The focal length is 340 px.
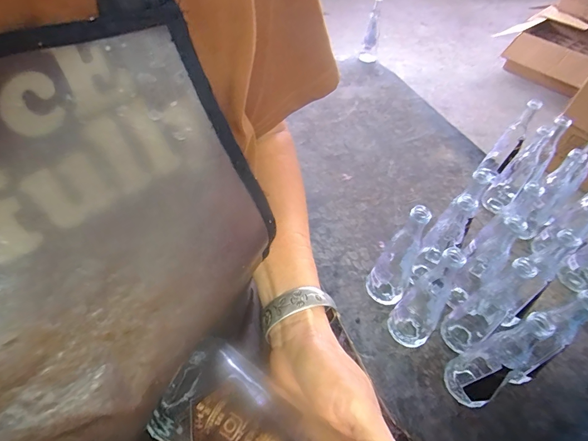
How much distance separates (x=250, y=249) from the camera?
193mm

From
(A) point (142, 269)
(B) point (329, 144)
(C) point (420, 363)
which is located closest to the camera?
(A) point (142, 269)

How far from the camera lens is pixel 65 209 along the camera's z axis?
14.6cm

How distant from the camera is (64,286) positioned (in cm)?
14.5

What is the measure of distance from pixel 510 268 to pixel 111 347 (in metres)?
0.55

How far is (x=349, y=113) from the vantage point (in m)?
1.01

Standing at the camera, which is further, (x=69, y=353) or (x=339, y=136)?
(x=339, y=136)

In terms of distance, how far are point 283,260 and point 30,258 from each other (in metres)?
0.16

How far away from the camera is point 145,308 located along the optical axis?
164mm

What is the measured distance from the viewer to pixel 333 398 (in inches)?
8.15

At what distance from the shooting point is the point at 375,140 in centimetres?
95.1

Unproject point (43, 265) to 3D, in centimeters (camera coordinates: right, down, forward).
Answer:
(-9.8, 1.8, 14.2)

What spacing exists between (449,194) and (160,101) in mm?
794

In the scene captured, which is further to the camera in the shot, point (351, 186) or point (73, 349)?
point (351, 186)

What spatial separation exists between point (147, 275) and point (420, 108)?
1087mm

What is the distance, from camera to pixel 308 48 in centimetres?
26.2

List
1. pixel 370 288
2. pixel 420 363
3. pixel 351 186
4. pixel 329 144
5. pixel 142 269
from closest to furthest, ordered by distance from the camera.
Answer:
pixel 142 269 < pixel 420 363 < pixel 370 288 < pixel 351 186 < pixel 329 144

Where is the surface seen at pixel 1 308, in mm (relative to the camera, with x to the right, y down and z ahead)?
(-109, 32, 135)

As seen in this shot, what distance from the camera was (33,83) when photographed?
0.417 ft

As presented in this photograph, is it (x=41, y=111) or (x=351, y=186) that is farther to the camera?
(x=351, y=186)

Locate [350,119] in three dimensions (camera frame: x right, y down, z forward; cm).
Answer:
(16.8, -29.5, 99.1)

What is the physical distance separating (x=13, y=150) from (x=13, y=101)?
1.8 centimetres

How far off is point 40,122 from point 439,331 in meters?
0.60
